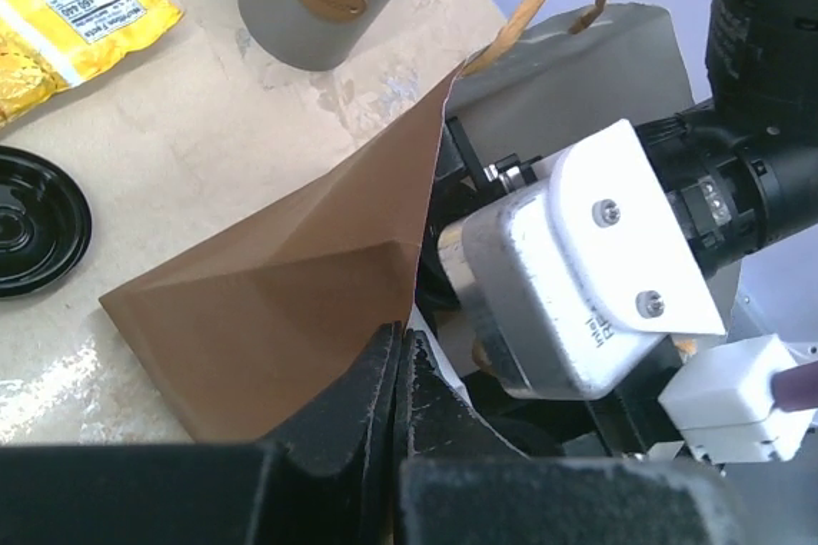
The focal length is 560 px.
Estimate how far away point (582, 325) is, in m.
0.105
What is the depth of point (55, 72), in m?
0.344
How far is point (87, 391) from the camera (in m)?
0.321
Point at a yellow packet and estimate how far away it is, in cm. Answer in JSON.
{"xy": [37, 12], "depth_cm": 34.6}
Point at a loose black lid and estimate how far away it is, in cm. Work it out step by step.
Location: (16, 219)
Edges: (28, 153), (28, 293)
Apparent span = 293 − 153 = 140 px
Physical span ≈ 8.2 cm
Depth = focal length × physical span / apparent span = 560 × 8.2 / 140 = 32.8 cm
